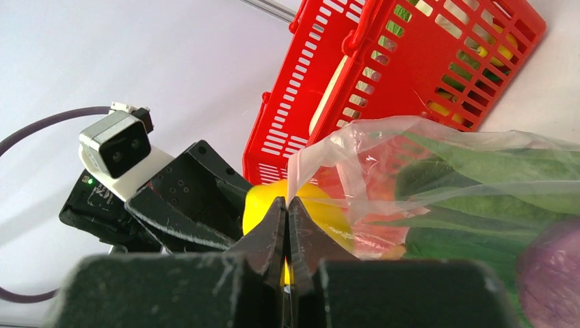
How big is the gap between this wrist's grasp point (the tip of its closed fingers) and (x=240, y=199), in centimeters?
12.2

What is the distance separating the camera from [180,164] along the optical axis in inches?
9.98

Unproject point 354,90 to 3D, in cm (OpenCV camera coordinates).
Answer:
(6.9, -8.2, 31.8)

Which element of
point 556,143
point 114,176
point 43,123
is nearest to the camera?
point 114,176

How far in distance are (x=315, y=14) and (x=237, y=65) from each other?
374 mm

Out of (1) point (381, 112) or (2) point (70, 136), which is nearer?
(1) point (381, 112)

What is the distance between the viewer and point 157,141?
0.843 meters

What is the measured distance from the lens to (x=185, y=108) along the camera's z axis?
84.2cm

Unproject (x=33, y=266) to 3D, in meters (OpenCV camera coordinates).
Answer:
(-0.707, 0.277, 0.806)

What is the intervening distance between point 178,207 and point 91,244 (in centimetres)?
78.1

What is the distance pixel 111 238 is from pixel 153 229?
0.112 m

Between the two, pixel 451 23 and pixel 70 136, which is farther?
pixel 70 136

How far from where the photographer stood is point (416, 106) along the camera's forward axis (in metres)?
0.355

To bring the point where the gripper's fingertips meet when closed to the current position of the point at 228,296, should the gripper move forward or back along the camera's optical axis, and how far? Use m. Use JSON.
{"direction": "back", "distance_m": 0.118}

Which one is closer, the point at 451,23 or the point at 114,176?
the point at 114,176

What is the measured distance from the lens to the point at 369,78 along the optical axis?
319 mm

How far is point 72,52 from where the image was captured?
29.48 inches

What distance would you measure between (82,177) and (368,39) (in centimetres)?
29.9

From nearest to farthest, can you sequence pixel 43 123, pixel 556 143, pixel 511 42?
pixel 556 143 < pixel 511 42 < pixel 43 123

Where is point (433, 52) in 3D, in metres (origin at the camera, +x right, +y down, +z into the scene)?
(0.158, -0.126, 0.324)

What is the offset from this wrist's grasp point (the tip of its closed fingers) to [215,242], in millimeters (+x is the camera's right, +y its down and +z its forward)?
(-54, 38, 67)

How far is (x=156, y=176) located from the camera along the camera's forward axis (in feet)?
0.790

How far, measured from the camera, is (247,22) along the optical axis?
846 millimetres

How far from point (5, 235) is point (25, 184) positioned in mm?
147

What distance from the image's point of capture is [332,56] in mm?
586

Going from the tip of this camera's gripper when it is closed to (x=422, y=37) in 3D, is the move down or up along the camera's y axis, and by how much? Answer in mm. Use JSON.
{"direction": "up", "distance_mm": 155}

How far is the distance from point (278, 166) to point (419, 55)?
395 mm
